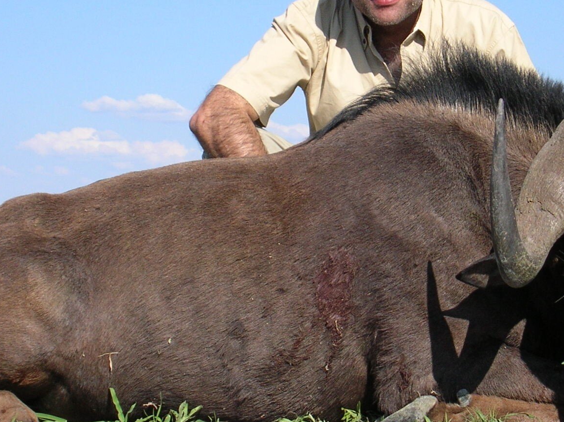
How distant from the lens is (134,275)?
14.1 ft

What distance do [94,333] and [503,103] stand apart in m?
2.02

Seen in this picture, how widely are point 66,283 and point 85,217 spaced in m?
0.36

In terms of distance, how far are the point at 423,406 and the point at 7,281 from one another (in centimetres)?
187

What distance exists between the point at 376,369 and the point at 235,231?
0.87 meters

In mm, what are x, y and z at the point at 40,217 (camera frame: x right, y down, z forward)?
(-1123, 29, 4572)

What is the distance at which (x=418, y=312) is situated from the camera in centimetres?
410

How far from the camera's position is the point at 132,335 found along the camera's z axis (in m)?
4.25

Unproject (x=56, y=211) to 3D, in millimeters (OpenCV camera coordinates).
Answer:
(-1060, 0, 4606)

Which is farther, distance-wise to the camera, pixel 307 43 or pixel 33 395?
pixel 307 43

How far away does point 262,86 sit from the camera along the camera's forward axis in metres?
6.22

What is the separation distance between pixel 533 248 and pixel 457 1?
313 centimetres

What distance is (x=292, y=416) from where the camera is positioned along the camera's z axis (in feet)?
14.2

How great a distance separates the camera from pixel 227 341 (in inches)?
165

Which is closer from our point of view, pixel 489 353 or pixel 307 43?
pixel 489 353

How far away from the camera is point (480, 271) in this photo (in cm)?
404

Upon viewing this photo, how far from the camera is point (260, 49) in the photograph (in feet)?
20.7

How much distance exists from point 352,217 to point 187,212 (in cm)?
76

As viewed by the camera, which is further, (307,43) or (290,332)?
(307,43)

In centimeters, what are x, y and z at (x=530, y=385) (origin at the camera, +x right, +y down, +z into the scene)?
(105, 74, 407)

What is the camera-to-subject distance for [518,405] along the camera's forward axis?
401 centimetres
